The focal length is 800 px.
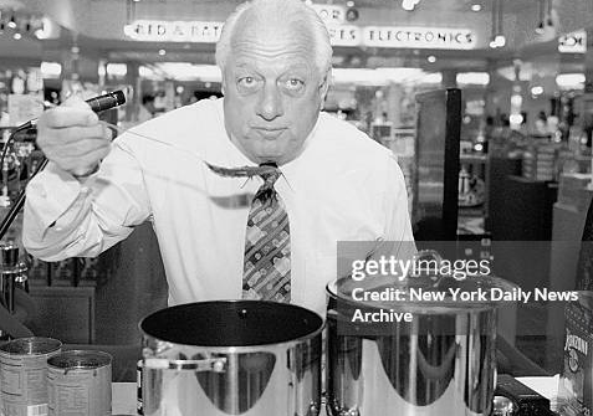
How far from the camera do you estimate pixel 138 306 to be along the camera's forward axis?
3710 millimetres

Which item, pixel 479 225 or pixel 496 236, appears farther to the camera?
pixel 496 236

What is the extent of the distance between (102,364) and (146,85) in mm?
14217

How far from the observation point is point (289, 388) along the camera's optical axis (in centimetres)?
87

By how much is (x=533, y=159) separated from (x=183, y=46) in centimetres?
608

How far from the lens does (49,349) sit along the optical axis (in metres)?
1.23

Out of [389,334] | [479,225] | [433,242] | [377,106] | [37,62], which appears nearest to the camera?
[389,334]

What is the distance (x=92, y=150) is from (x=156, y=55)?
12.4 meters

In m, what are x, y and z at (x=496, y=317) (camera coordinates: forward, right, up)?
(0.94, 0.23, -0.13)

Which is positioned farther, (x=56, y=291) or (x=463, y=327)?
(x=56, y=291)

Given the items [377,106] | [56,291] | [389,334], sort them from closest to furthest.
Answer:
1. [389,334]
2. [56,291]
3. [377,106]

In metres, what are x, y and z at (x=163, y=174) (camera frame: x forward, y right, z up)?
(1.60, -0.27, 0.07)

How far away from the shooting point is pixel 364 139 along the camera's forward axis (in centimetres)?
177

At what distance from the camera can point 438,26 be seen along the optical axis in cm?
1215

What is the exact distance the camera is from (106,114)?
5183 millimetres

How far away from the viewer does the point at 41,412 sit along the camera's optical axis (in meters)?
1.23

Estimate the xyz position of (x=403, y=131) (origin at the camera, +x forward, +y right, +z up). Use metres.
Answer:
(6.79, 0.91, 0.65)

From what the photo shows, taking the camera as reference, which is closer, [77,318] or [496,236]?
[77,318]

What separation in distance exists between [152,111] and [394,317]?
42.7 ft

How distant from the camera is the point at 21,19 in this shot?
8903 millimetres

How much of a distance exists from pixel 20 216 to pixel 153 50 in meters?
9.03

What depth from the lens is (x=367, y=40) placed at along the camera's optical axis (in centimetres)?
1173

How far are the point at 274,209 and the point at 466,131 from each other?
13.7m
